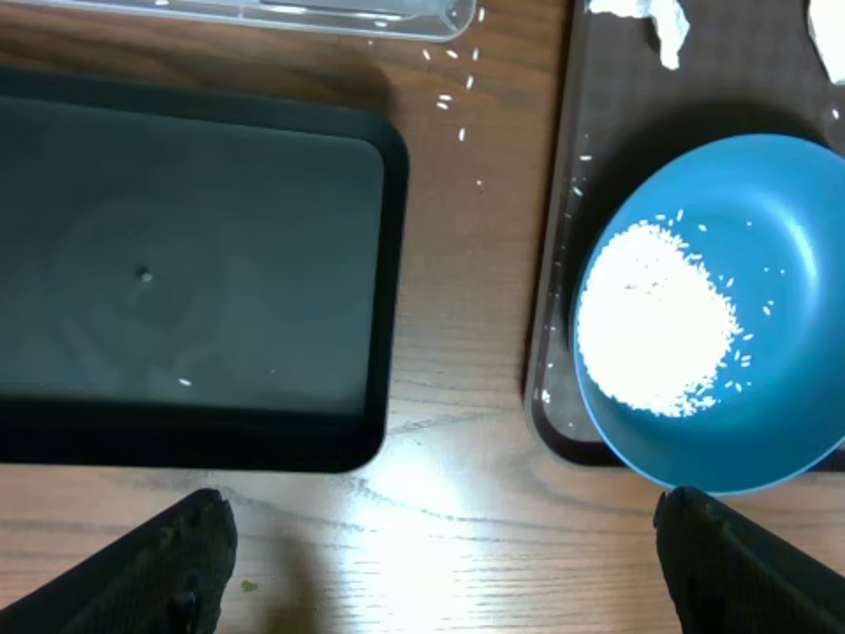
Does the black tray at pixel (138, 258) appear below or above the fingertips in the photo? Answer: Above.
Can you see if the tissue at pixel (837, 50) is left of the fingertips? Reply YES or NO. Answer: NO.
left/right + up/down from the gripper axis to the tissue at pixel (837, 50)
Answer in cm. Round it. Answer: right by 23, then up by 7
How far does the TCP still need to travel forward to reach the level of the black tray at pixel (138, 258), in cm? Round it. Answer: 21
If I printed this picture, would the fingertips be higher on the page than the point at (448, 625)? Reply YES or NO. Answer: YES.
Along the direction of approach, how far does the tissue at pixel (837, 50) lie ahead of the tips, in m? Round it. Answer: 0.30
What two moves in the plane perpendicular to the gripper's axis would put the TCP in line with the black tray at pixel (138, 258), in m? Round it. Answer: left by 0.16, then down by 0.03
